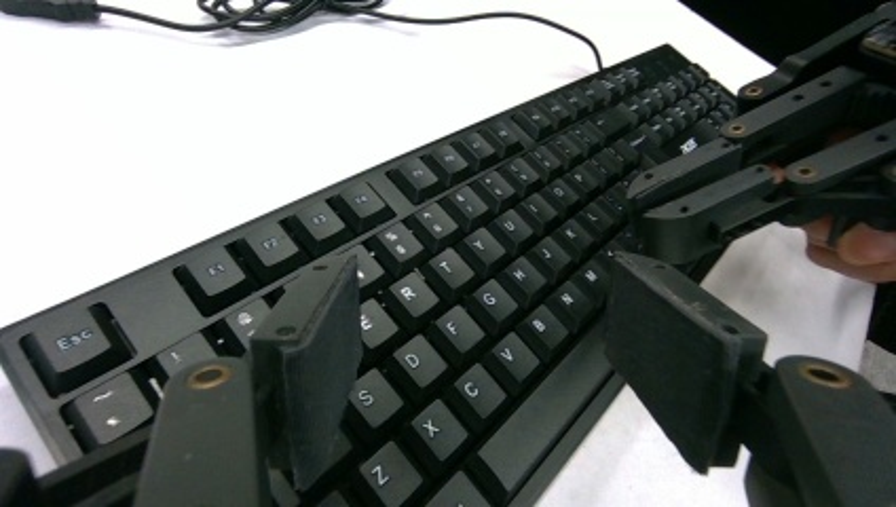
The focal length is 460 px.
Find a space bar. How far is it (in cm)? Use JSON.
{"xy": [518, 446], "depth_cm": 14.2}
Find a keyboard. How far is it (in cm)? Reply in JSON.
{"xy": [480, 224], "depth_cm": 19.1}
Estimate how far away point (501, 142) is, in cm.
21.8
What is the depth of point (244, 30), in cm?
23.8
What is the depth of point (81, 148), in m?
0.173
